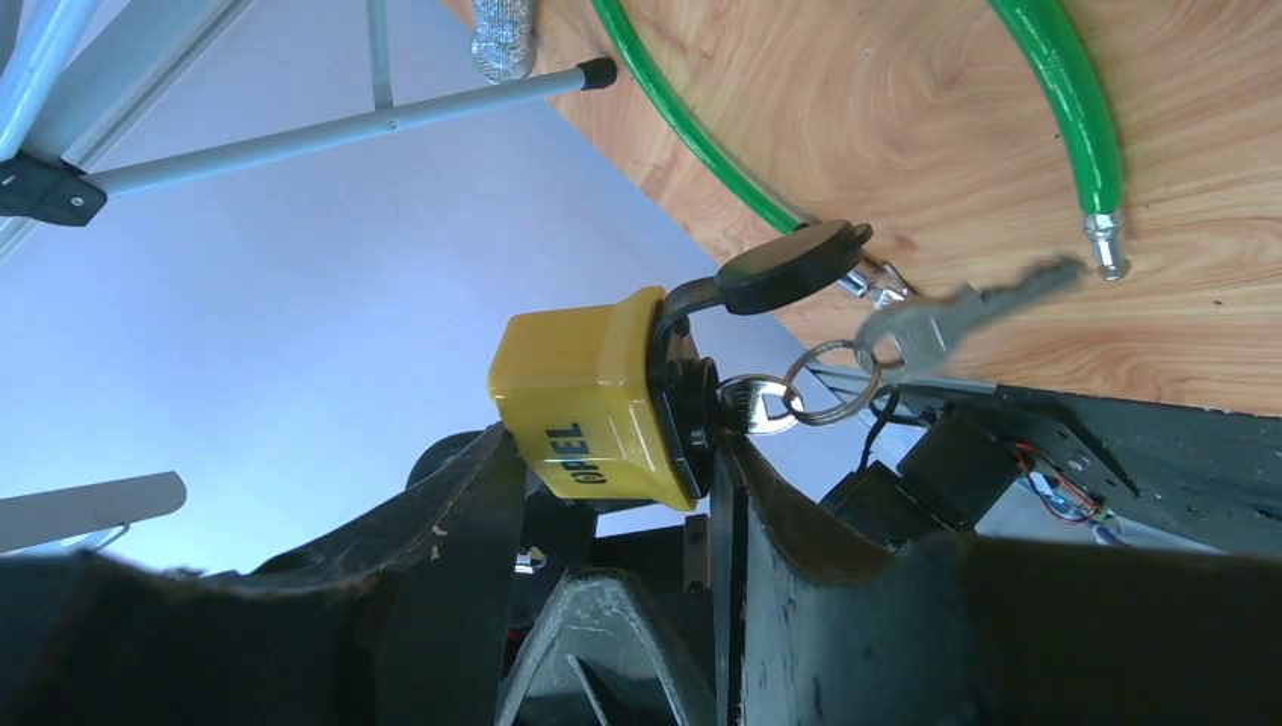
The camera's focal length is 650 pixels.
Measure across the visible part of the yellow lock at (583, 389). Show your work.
True size ≈ 4.2 cm
Edges: (572, 309), (599, 498)
Size in the image = √((599 − 572)² + (498 − 309)²) = 191 px
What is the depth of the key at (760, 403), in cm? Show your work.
True size ≈ 1.3 cm
Edges: (760, 375), (760, 434)
Size in the image = 434 − 375 = 59 px
Distance from the camera = focal length × true size ÷ size in the image = 650 × 1.3 ÷ 59 = 14.3 cm
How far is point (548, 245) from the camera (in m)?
0.717
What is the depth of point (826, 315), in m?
0.541
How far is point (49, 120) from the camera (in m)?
0.277
